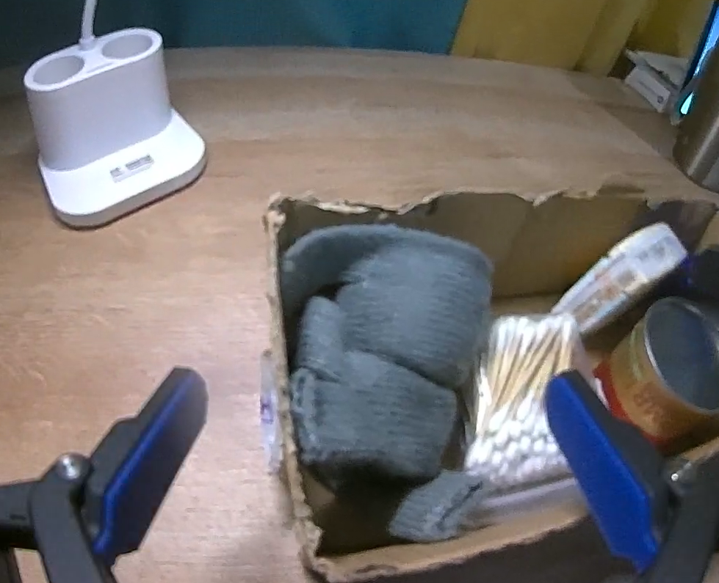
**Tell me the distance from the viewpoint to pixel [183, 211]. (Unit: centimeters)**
23.9 cm

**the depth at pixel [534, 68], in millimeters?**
435 mm

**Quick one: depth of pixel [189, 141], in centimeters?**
25.7 cm

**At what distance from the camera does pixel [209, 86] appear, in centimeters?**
32.5 cm

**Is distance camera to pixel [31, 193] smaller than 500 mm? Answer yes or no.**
Yes

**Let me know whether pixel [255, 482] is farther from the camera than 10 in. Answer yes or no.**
No

